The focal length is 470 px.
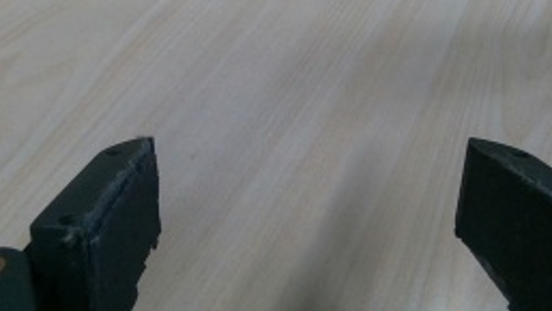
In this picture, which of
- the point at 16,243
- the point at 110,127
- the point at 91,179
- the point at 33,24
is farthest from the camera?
the point at 33,24

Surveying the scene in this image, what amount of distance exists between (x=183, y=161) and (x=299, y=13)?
9.2cm

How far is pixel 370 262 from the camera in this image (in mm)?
152

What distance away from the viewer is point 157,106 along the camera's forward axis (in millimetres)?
177

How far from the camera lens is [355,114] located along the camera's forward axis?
0.183 metres

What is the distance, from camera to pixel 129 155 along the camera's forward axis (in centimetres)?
9.1

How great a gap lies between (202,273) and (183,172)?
1.44 inches

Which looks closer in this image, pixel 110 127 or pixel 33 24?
pixel 110 127

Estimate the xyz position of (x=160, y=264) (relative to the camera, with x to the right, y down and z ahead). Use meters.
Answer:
(-0.036, 0.034, 0.146)

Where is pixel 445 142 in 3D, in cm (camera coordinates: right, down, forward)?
(6.5, -0.5, 17.9)

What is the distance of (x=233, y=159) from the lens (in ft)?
0.550

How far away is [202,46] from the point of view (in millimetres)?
196

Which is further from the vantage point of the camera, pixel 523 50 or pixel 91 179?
pixel 523 50

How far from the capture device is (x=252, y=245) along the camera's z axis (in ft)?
0.498

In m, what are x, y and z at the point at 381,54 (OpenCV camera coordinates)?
(0.045, -0.044, 0.201)

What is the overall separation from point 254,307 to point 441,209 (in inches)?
2.88

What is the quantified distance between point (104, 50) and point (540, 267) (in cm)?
17.2

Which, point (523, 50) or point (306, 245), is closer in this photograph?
point (306, 245)

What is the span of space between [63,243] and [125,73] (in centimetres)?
12.8

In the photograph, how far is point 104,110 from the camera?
0.175 metres

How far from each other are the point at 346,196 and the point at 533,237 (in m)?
0.088

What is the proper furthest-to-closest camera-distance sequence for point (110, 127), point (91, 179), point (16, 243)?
point (110, 127) > point (16, 243) > point (91, 179)

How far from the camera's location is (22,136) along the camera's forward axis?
0.544 feet
